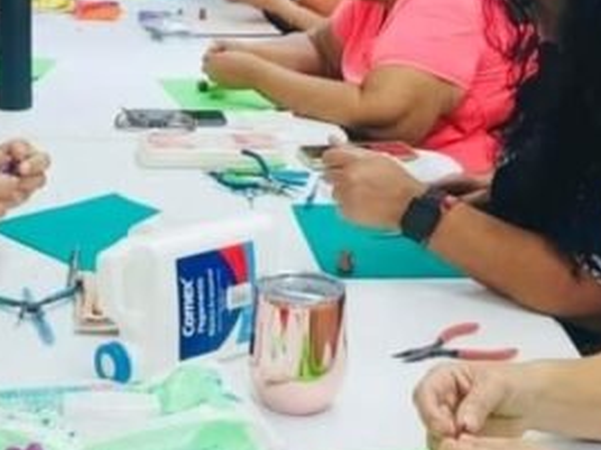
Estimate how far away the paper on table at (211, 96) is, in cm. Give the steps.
Edges: (160, 81), (276, 109)
Physical span parallel to the image plane ≈ 24.3 cm
Apparent span = √((276 - 160)² + (109 - 81)²) = 119 px
Focal length ≈ 1250 px
Distance = focal length × physical span / apparent span = 1250 × 24.3 / 119 = 255.3 cm
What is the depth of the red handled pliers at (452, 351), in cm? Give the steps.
Edges: (394, 353), (517, 350)
Physical span parallel to the image plane ≈ 13.5 cm
Apparent span = √((517 - 394)² + (353 - 350)²) = 123 px
Distance = focal length × physical span / apparent span = 1250 × 13.5 / 123 = 137.2 cm
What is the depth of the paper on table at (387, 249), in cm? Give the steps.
Edges: (294, 205), (459, 278)
Physical span parallel to the image plane ≈ 24.5 cm
Apparent span = √((459 - 294)² + (278 - 205)²) = 180 px
Distance = focal length × physical span / apparent span = 1250 × 24.5 / 180 = 170.1 cm
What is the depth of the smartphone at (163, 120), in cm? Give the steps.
Edges: (114, 119), (225, 119)
Physical span parallel to the image plane ≈ 20.3 cm
Apparent span = 225 - 114 = 111 px
Distance = focal length × physical span / apparent span = 1250 × 20.3 / 111 = 228.6 cm
